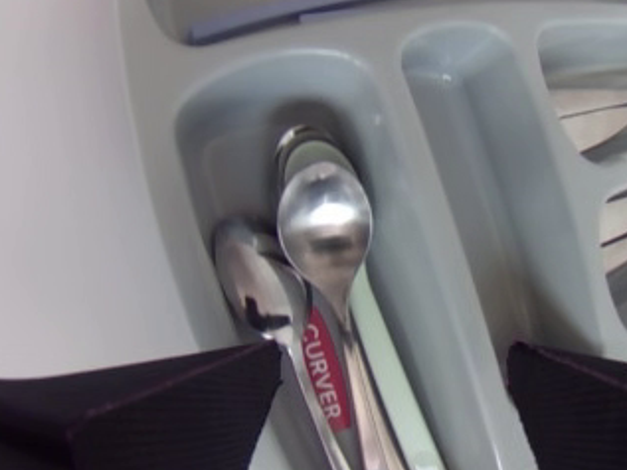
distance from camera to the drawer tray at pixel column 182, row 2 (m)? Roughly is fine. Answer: 0.15
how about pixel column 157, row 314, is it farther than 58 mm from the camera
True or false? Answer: True.
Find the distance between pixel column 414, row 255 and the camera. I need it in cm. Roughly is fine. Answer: 12
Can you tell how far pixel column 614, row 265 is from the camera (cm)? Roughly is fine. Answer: 18
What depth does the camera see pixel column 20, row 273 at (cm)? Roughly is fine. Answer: 13
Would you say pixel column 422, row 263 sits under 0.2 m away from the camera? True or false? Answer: True.
